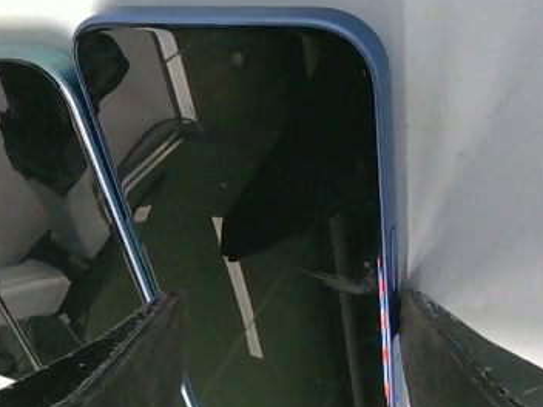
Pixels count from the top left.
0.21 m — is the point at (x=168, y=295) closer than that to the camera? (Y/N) Y.
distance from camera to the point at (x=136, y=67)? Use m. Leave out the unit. 0.131
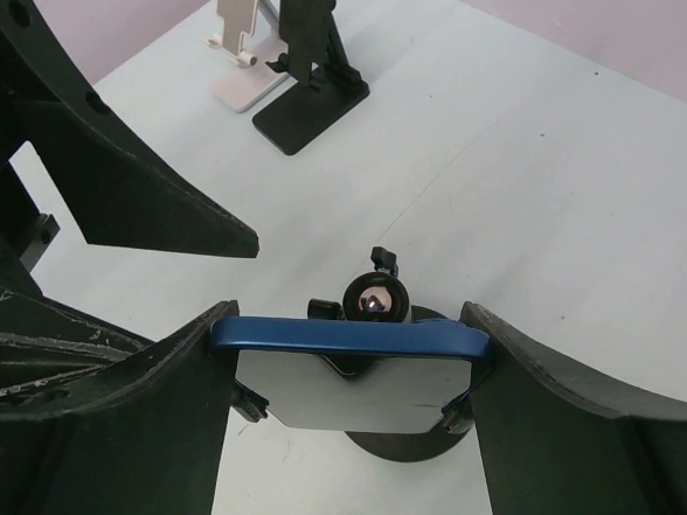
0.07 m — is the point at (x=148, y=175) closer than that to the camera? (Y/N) N.
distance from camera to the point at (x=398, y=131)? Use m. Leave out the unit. 0.443
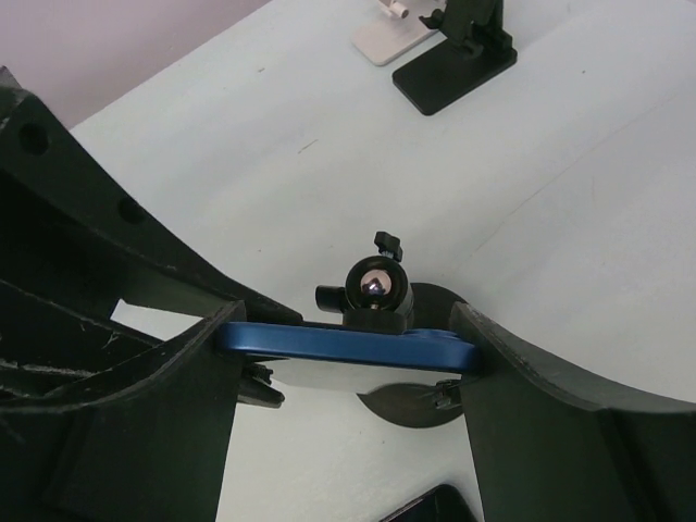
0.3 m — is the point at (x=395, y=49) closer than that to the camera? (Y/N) N.
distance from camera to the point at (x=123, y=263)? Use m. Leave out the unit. 0.144
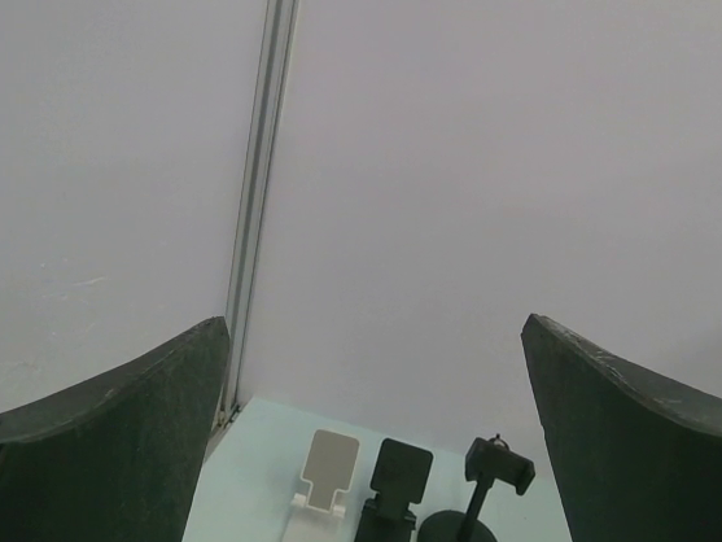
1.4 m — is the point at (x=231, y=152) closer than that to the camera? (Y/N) Y.
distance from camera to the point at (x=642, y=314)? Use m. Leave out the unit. 0.716
